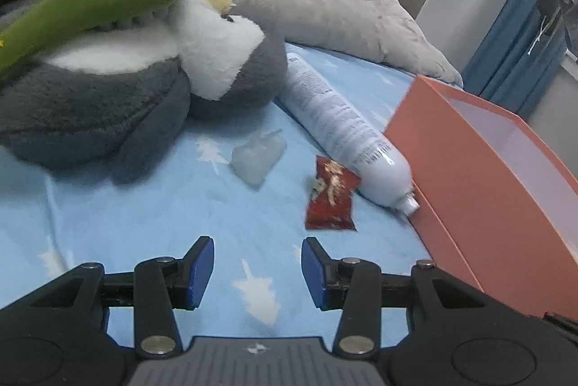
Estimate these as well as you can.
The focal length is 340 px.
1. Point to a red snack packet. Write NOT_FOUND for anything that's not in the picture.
(x=331, y=197)
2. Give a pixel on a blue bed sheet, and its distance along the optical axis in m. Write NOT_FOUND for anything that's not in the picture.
(x=12, y=208), 0.187 m
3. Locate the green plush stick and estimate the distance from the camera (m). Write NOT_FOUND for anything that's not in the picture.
(x=48, y=19), 0.174 m
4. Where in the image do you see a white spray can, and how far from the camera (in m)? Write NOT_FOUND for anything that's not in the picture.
(x=342, y=127), 0.338 m
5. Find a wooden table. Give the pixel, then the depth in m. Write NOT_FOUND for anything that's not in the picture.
NOT_FOUND
